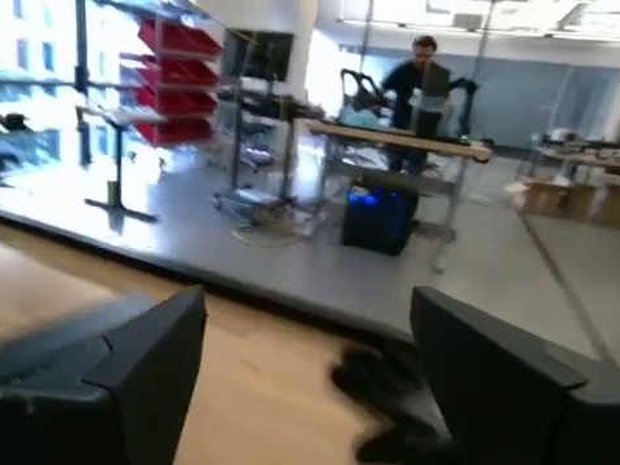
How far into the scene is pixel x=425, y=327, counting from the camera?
It's 9.9 centimetres away.

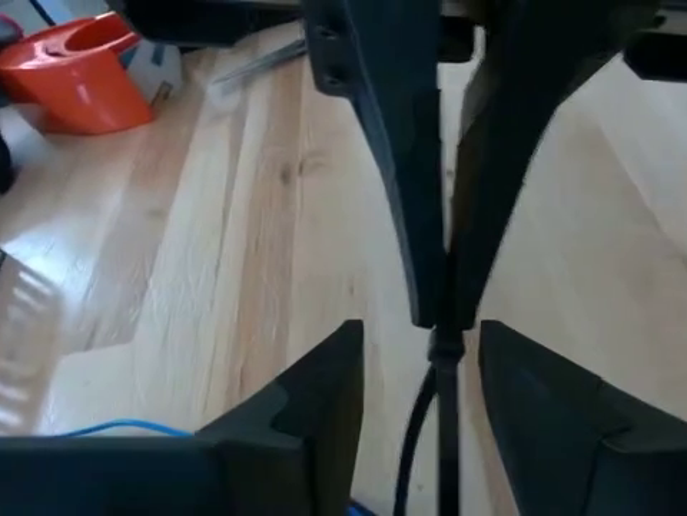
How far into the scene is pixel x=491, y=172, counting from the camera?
It's 9.1 centimetres away.

